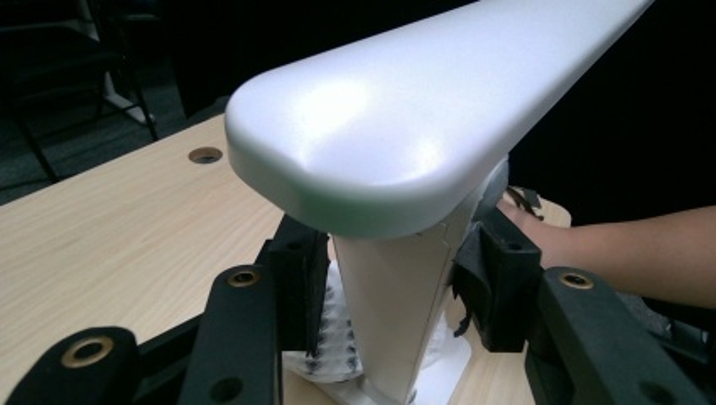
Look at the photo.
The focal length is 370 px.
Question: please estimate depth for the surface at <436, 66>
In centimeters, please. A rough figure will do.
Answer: 8 cm

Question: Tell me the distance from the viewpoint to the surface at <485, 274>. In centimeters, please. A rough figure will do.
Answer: 9 cm

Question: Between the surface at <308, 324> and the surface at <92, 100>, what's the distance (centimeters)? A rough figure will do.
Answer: 219 cm

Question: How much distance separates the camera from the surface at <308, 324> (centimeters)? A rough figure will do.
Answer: 8 cm

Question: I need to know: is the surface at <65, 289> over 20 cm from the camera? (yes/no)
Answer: yes

